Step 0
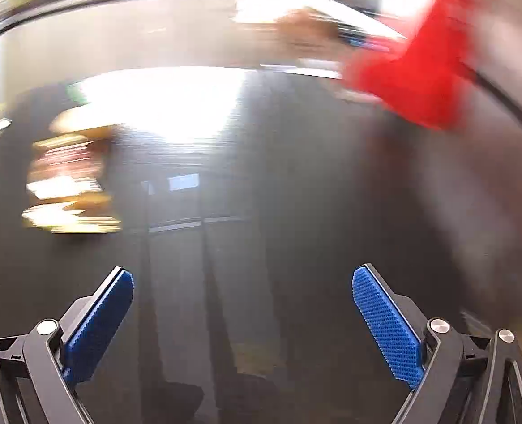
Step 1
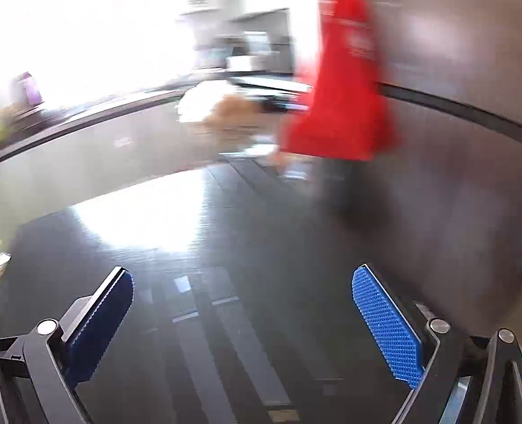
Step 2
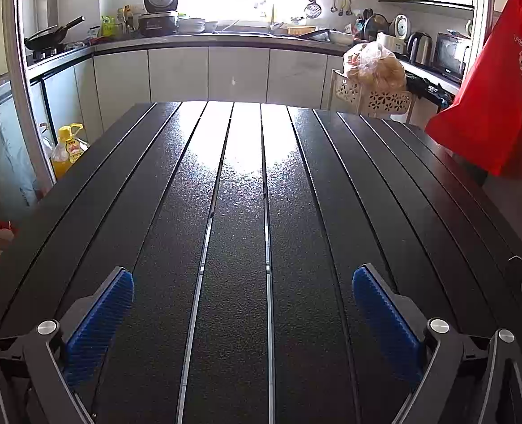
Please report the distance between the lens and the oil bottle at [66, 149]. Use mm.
around 772 millimeters
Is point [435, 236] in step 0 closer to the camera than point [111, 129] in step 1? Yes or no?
yes
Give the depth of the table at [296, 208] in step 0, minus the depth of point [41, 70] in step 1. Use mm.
-1009 millimeters
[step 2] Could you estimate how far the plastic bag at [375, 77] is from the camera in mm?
around 806 millimeters
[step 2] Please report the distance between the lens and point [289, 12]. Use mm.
around 1763 millimeters
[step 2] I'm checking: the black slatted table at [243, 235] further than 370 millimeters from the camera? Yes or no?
no
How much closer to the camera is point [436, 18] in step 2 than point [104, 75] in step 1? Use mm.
477 millimeters
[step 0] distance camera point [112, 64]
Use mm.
around 1374 millimeters
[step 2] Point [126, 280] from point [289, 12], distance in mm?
around 2326 millimeters
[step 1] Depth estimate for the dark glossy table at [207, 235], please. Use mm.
around 469 millimeters
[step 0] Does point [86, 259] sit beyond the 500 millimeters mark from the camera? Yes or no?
no
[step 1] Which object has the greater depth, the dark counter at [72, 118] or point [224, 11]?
point [224, 11]
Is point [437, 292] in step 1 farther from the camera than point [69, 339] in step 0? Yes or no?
yes
